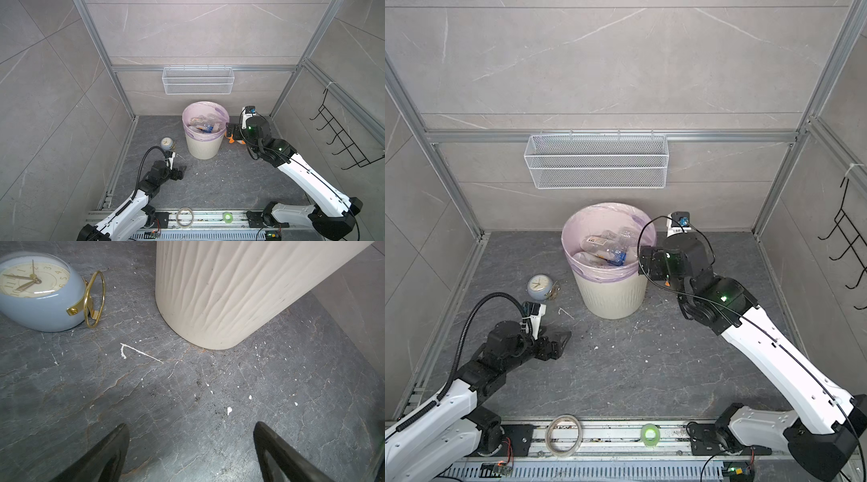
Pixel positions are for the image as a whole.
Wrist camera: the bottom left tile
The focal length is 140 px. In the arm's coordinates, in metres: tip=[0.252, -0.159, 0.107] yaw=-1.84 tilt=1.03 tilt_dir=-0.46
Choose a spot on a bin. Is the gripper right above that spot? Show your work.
Bin: pixel (229, 293)
Spot straight below the gripper: (168, 436)
Offset right in the picture ≈ 0.036 m
Offset up in the picture ≈ 0.124 m
Picture right, in the arm's axes = (cos(yaw), sin(yaw)) = (cos(-1.84), sin(-1.84)) = (-0.266, -0.964)
Picture up, in the arm's axes = (-sin(yaw), cos(yaw)) = (0.964, -0.266)
Move = offset right × picture right + offset up × picture up = 0.036 × (-0.266, -0.964) + 0.124 × (0.964, -0.266) = (0.110, -0.068) m
Goal = tip + move = (0.252, -0.159) + (0.110, -0.068) = (0.362, -0.227) m
Length of the move = √(0.110² + (-0.068)²) = 0.129 m
Lined up (within 0.02 m)? 0.129 ≥ 0.02, so no
